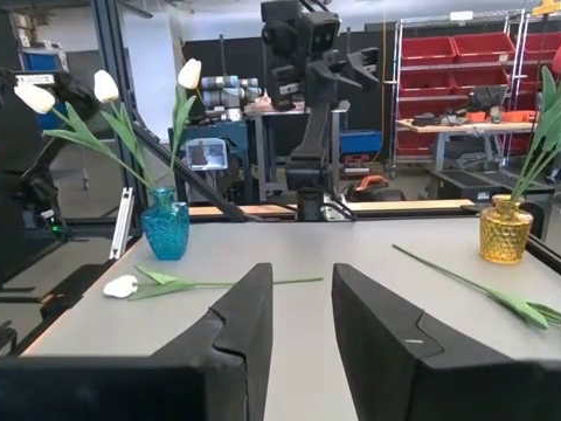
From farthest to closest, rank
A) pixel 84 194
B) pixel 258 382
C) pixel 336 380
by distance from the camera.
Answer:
1. pixel 84 194
2. pixel 336 380
3. pixel 258 382

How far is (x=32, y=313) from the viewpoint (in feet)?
6.48

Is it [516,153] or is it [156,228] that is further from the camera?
[516,153]

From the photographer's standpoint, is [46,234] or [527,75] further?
[527,75]

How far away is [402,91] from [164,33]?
2704 millimetres

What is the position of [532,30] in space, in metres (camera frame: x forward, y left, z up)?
(3.605, -2.390, 1.703)

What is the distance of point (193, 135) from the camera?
267.4 centimetres

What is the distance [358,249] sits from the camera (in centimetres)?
67.0

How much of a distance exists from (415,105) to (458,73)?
489 millimetres

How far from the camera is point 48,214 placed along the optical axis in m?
0.81

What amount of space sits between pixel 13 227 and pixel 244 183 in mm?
1612

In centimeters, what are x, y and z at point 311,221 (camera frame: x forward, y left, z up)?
(79.7, -6.5, -2.4)

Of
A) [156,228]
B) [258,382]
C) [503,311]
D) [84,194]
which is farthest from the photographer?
[84,194]

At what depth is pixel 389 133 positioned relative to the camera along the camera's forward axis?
392.0cm

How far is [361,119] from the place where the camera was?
391.9 cm

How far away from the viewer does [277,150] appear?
2937mm

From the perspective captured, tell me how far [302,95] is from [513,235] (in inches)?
15.37

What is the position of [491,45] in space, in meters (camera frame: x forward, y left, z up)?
(3.592, -1.998, 1.567)

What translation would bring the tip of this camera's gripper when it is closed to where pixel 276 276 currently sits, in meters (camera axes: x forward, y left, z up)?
(0.481, 0.014, -0.085)

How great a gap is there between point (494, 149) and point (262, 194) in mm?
2265

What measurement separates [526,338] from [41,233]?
902 millimetres

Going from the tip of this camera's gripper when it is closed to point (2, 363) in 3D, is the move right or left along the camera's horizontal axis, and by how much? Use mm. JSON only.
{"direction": "left", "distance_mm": 33}

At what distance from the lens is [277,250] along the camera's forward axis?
0.69 m

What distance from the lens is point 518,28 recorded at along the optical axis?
141.71 inches

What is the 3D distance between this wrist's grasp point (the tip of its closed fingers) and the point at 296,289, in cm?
45.6

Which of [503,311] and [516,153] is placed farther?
[516,153]

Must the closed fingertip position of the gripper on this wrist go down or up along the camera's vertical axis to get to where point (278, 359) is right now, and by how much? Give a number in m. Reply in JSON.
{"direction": "down", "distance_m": 0.145}
